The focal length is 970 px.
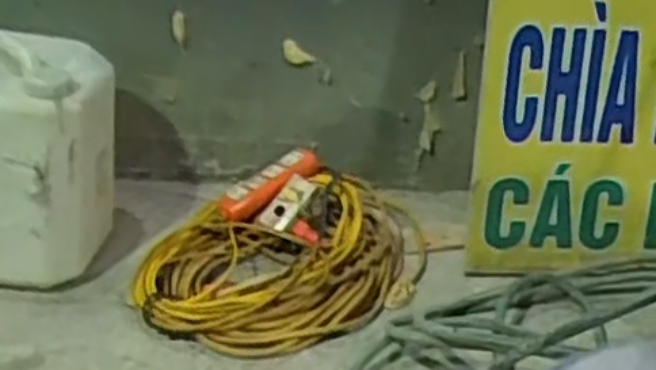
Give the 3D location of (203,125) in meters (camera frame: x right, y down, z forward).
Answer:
(-0.224, -0.108, 1.777)

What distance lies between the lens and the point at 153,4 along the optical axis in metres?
1.62

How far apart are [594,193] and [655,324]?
0.785 feet

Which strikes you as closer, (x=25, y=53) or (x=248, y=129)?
(x=25, y=53)

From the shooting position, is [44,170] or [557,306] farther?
[557,306]

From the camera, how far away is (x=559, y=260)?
1.63m

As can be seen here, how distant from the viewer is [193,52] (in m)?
1.67

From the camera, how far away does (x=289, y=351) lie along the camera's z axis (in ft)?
4.89

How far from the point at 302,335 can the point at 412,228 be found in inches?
12.45

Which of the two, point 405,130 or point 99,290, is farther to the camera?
point 405,130

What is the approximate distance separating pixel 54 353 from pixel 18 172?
27.4 cm

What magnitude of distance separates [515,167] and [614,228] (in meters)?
0.21

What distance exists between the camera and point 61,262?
1.54 meters

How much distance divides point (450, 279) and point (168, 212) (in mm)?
545

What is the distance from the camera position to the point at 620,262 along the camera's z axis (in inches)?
64.21

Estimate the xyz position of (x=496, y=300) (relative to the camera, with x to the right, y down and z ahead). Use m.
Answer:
(0.269, 0.183, 1.543)

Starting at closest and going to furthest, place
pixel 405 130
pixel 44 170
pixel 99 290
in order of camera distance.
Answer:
pixel 44 170 → pixel 99 290 → pixel 405 130

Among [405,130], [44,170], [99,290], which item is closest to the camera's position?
[44,170]

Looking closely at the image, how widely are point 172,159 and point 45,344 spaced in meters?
0.44

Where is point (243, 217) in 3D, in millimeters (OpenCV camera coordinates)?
(-139, 53, 1611)

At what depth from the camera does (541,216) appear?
5.265 feet

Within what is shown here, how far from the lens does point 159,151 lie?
5.808 feet

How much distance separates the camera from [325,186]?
165.8cm
